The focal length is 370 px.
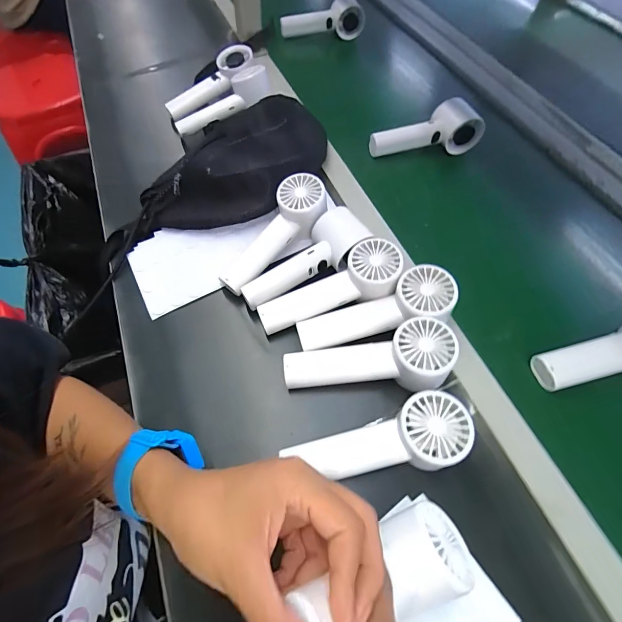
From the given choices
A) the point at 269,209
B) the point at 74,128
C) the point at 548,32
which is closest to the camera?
the point at 269,209

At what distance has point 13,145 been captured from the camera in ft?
3.583

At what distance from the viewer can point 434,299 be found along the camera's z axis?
1.144 feet

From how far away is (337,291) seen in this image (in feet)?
1.281

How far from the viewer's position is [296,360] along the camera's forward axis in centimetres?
36.0

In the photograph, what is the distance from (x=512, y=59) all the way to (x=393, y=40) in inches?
14.28

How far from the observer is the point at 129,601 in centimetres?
23.6

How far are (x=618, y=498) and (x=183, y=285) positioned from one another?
54.7 cm

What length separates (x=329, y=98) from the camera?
0.764 metres

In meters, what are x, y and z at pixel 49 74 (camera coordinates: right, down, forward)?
(-0.885, -0.799, 1.142)

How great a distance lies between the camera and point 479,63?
2.167 feet

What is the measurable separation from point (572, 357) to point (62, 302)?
669 millimetres

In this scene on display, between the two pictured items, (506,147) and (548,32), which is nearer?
(506,147)

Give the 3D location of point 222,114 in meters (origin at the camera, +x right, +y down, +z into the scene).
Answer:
(-0.132, -0.293, 0.522)

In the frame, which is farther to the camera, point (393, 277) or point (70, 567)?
point (393, 277)

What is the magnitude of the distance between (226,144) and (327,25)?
43.0 centimetres

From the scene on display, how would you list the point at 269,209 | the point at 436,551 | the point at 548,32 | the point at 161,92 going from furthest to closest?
the point at 548,32 > the point at 161,92 > the point at 269,209 > the point at 436,551

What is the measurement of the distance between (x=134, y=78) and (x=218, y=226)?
44.5 cm

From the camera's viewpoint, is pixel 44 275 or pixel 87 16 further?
pixel 87 16

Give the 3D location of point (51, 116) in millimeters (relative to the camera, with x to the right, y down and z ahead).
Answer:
(-793, -595, 1044)

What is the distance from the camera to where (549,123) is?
588mm

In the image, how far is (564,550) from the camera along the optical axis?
12.38 inches

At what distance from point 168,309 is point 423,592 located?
326mm
